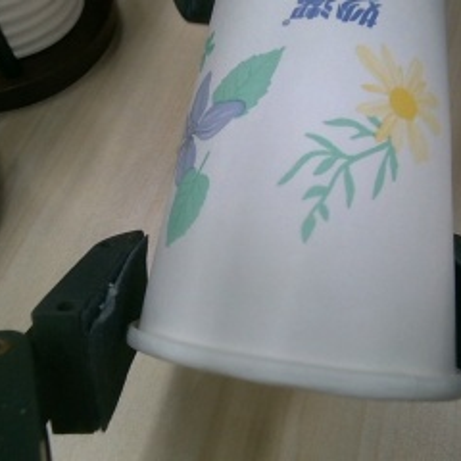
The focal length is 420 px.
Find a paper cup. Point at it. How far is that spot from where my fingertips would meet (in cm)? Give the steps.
Where the fingertips would meet: pixel (277, 258), depth: about 11.4 cm
Paper cup: pixel (300, 294), depth: about 5.3 cm
Forward = object depth - fingertip depth = 5.3 - 11.4 = -6.1 cm
Right of the fingertips: about -0.2 cm
Down from the fingertips: about 0.1 cm
Total distance = sqrt(forward^2 + right^2 + down^2) = sqrt((-6.1)^2 + (-0.2)^2 + 0.1^2) = 6.1 cm
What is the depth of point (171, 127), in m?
0.17
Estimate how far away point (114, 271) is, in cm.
7.4
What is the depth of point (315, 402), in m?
0.13
